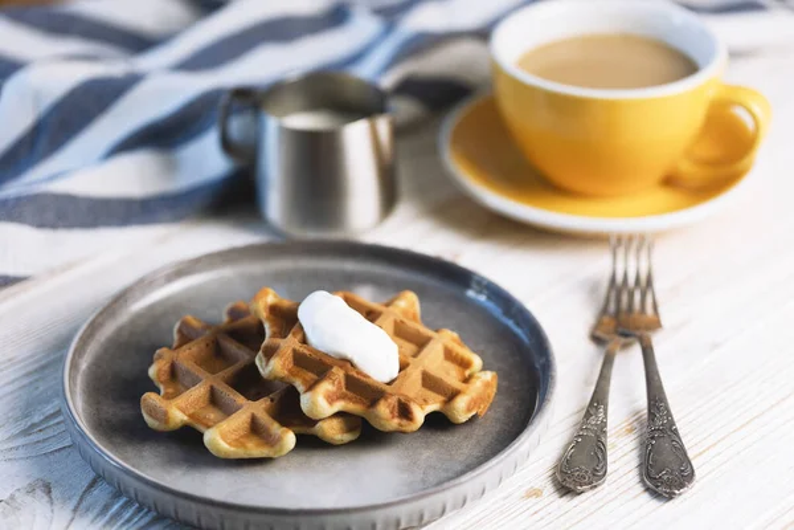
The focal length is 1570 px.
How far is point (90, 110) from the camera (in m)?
0.834
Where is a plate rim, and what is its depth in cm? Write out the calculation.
Location: (275, 510)
Opposite edges: (61, 387), (553, 391)
Size in the image = sqrt((553 - 61)**2 + (391 - 387)**2) = 492 px
Actual size ~ 19.1 cm
Depth = focal length * actual size / size in the image = 1570 * 19.1 / 492 = 60.9 cm
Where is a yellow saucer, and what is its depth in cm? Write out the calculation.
Location: (577, 212)
Opposite edges: (445, 162), (736, 194)
Size in the image = sqrt((736 - 445)**2 + (194 - 162)**2) = 293 px
Actual size ~ 15.1 cm
Depth = focal length * actual size / size in the image = 1570 * 15.1 / 293 = 80.9 cm
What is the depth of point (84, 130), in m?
0.833
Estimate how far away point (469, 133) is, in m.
0.867
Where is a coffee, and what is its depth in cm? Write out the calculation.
Location: (608, 61)
Opposite edges: (519, 60), (696, 65)
Size in the image = sqrt((696 - 519)**2 + (65 - 60)**2) = 177 px
Actual size ~ 9.2 cm
Depth = focal length * actual size / size in the image = 1570 * 9.2 / 177 = 81.6 cm
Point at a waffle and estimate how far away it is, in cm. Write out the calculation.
Location: (363, 394)
Opposite edges: (265, 343), (495, 391)
Size in the image = sqrt((495 - 265)**2 + (391 - 343)**2) = 235 px
Actual size ~ 9.5 cm
Depth = focal length * actual size / size in the image = 1570 * 9.5 / 235 = 63.5 cm
